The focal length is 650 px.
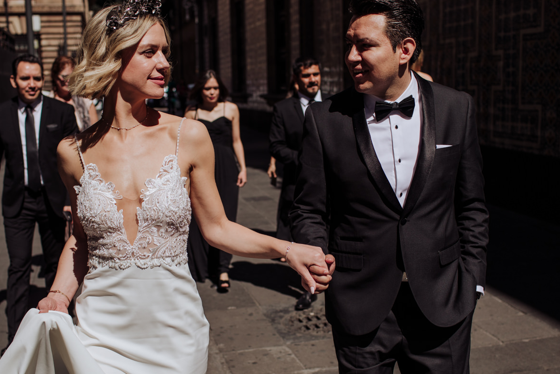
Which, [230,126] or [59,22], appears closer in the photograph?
[230,126]

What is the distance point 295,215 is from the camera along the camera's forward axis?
8.85 feet

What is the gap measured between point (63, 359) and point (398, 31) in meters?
1.73

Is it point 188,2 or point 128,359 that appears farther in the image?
point 188,2

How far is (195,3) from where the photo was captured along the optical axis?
111 ft

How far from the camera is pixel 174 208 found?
7.82 ft

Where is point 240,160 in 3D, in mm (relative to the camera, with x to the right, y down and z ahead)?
(-434, -285, 7184)

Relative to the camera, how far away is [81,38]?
2.54 metres

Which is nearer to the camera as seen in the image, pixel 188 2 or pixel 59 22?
pixel 188 2

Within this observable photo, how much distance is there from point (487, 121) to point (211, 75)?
434 centimetres

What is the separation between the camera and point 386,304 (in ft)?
8.24

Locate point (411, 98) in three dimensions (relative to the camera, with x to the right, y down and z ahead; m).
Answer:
(0.51, -0.34, 2.55)

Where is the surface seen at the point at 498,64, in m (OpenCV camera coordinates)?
(2.91, -1.63, 8.84)

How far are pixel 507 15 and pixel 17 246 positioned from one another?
6.72 m

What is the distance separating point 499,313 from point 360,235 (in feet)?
10.7

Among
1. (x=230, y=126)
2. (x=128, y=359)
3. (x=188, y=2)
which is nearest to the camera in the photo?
(x=128, y=359)

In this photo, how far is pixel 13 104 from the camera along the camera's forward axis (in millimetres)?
4872

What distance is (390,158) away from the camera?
8.41 ft

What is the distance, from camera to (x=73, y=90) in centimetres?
245

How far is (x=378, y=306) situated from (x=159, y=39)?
4.32 feet

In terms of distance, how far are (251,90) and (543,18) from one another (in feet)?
56.2

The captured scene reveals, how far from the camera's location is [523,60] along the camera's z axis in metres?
8.33

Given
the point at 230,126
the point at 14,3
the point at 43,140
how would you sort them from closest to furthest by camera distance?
the point at 43,140 → the point at 230,126 → the point at 14,3
